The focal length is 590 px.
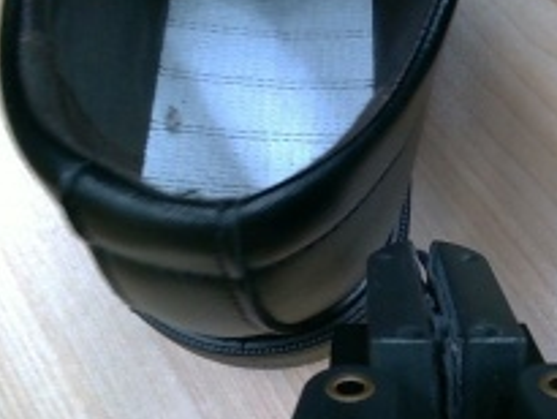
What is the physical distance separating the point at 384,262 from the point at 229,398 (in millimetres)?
97

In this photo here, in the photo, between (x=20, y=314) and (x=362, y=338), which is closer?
(x=362, y=338)

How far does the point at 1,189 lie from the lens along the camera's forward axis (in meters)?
0.197

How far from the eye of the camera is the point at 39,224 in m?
0.192

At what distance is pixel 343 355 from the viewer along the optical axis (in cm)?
8.0

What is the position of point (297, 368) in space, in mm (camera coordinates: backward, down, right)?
(-172, 47, 6)

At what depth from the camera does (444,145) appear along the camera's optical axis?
18.2cm

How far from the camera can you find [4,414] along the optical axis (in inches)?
7.09

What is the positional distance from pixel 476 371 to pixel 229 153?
0.128m

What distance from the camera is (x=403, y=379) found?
0.239 ft

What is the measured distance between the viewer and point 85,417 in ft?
0.580

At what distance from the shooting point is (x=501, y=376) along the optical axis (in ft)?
0.227

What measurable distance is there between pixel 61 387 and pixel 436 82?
146 mm

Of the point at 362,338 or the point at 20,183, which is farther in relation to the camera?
the point at 20,183

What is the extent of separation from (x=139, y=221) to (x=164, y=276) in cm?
1.2

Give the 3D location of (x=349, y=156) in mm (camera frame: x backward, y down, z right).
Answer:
(-73, -6, 9)

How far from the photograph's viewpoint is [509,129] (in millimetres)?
181

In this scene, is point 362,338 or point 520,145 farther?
point 520,145

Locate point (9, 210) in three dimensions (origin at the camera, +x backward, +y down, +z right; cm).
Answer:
(-19.5, 0.1, -8.0)

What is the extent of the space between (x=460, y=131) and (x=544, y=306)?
6.0 cm

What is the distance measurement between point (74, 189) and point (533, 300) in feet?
0.458
